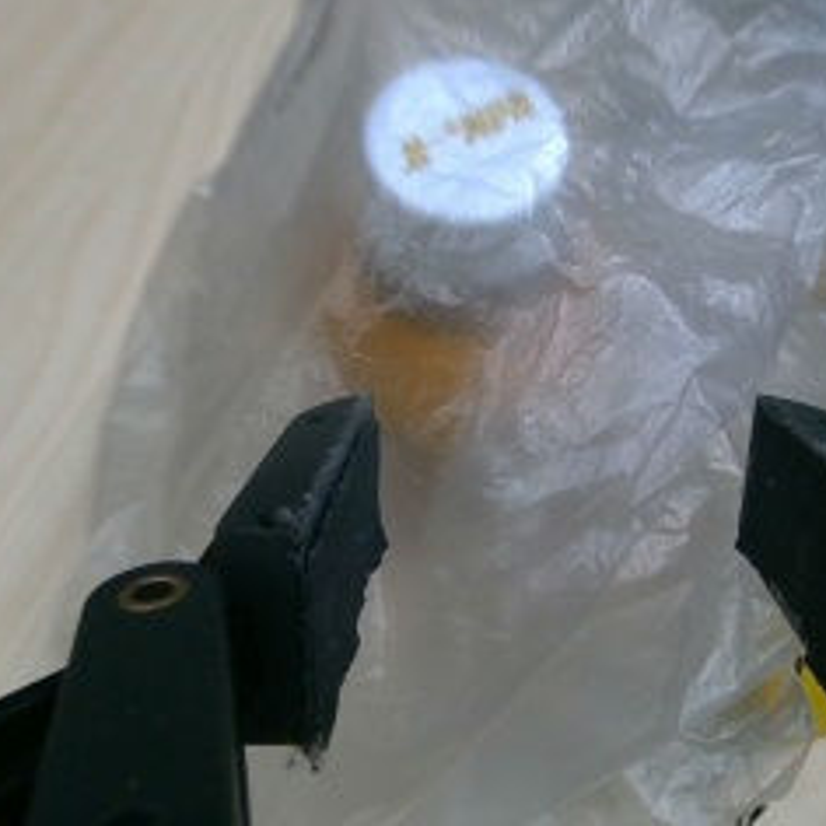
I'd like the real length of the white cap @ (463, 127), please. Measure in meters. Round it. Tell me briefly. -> The overall length of the white cap @ (463, 127) works out to 0.03 m.
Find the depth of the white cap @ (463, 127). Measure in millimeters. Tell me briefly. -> Seen from the camera, the white cap @ (463, 127) lies at a depth of 107 mm.
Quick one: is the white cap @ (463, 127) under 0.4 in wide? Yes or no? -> No
